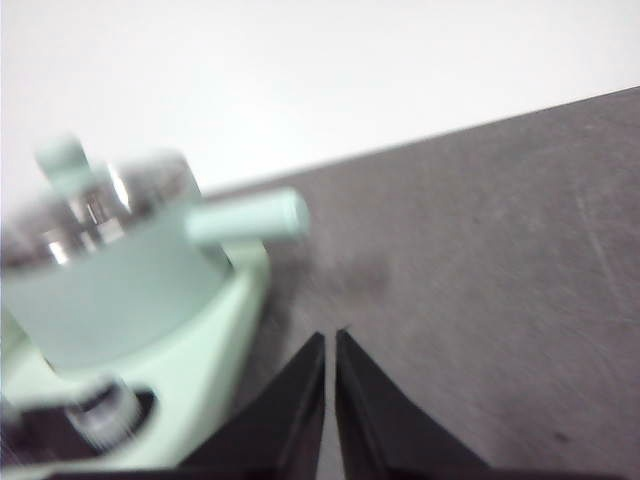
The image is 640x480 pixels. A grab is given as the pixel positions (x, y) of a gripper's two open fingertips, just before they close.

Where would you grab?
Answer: [[53, 451], [161, 383]]

